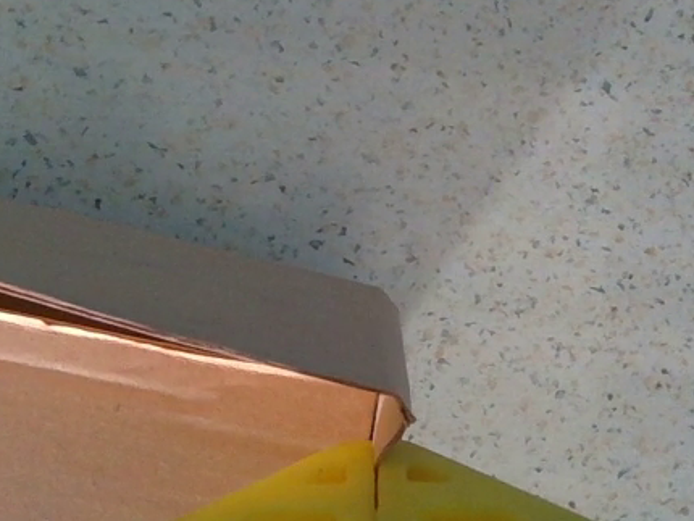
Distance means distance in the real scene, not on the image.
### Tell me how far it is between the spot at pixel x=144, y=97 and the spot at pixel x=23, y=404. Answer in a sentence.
The estimated distance from the spot at pixel x=23, y=404 to the spot at pixel x=144, y=97 is 12.3 cm.

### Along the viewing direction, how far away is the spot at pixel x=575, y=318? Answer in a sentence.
The spot at pixel x=575, y=318 sits 21.5 cm from the camera.

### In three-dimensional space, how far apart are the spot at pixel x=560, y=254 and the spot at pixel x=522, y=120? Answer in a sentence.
A straight line from the spot at pixel x=560, y=254 to the spot at pixel x=522, y=120 would be 4.7 cm long.

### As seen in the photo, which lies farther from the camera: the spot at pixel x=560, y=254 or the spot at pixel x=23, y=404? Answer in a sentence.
Of the spot at pixel x=560, y=254 and the spot at pixel x=23, y=404, the one farther from the camera is the spot at pixel x=560, y=254.

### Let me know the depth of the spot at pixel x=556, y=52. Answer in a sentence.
The spot at pixel x=556, y=52 is at a depth of 20.7 cm.

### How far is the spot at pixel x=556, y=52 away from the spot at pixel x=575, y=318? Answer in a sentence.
The straight-line distance between the spot at pixel x=556, y=52 and the spot at pixel x=575, y=318 is 9.0 cm.

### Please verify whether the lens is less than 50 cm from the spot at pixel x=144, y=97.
yes

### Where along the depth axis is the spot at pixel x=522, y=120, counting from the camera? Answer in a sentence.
The spot at pixel x=522, y=120 appears at a camera distance of 20.8 cm.

